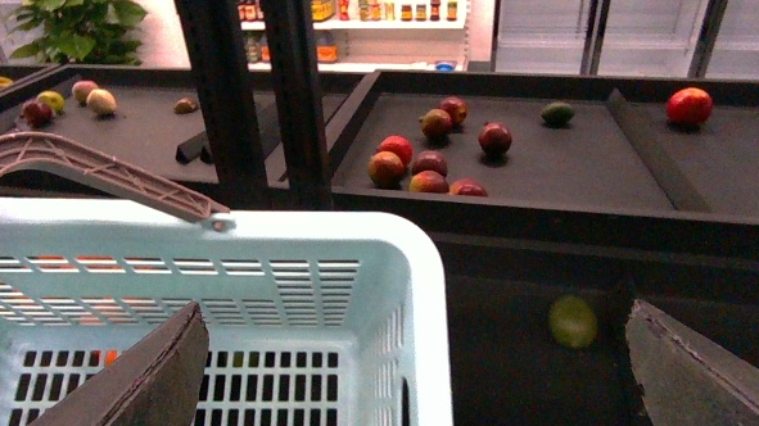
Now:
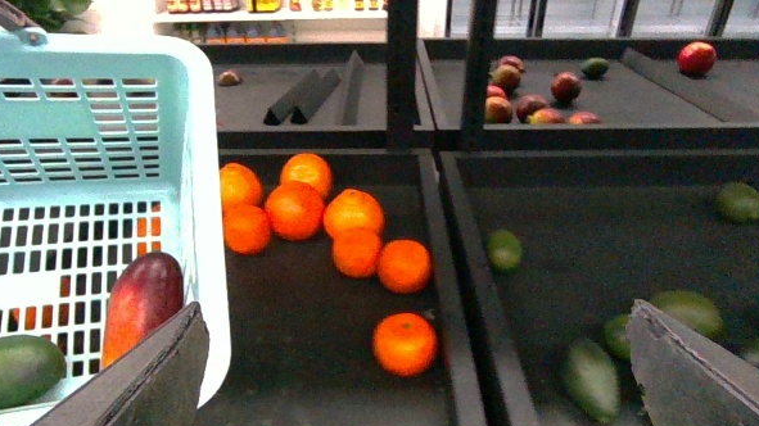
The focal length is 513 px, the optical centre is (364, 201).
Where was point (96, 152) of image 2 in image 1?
[274, 308]
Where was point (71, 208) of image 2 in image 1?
[239, 355]
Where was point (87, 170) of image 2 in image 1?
[261, 319]
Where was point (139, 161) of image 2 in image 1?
[320, 315]
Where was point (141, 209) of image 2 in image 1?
[316, 363]
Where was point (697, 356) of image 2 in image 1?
on the gripper
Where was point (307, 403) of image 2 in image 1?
out of view
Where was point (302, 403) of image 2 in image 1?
out of view
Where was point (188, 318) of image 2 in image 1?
on the gripper
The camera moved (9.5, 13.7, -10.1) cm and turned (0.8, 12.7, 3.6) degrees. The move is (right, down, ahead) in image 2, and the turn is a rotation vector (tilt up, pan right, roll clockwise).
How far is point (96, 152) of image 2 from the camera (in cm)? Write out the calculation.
Same point in image 1: (274, 308)
Lens distortion: small
Without the rotation = (274, 308) rotated by (-0.8, -12.7, -3.6) degrees = (157, 332)
Parallax in y = 332 − 152 = 180 px
Pixels from centre = 332 − 201 = 131 px
Depth = (focal length × move down − pixels from centre × move ahead) ÷ parallax = (513 × 13.7 − 131 × (-10.1)) ÷ 180 = (7028.1 − (-1323.1)) ÷ 180 = 8351.2 ÷ 180 = 46.4 cm
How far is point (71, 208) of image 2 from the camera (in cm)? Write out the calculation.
Same point in image 1: (239, 355)
Lens distortion: small
Without the rotation = (239, 355) rotated by (-0.8, -12.7, -3.6) degrees = (120, 388)
Parallax in y = 388 − 208 = 180 px
Pixels from centre = 388 − 201 = 187 px
Depth = (focal length × move down − pixels from centre × move ahead) ÷ parallax = (513 × 13.7 − 187 × (-10.1)) ÷ 180 = (7028.1 − (-1888.7)) ÷ 180 = 8916.8 ÷ 180 = 49.5 cm
